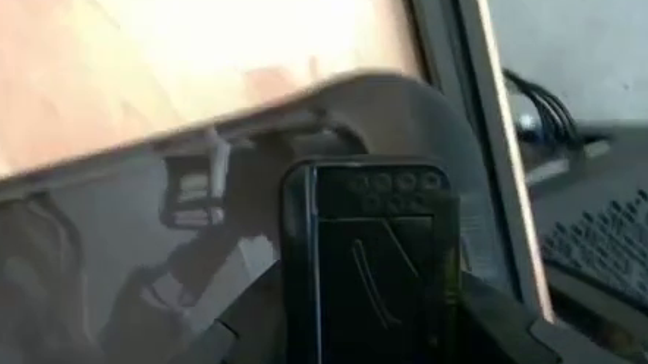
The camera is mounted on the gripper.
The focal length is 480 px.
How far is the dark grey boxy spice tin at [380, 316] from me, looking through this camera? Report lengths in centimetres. around 8.0 centimeters
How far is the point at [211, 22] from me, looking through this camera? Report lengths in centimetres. around 17.1 centimeters
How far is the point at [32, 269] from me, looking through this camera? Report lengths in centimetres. around 17.0 centimeters
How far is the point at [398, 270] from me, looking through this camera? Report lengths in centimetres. around 8.1 centimeters
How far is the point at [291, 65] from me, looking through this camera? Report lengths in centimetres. around 17.6 centimeters
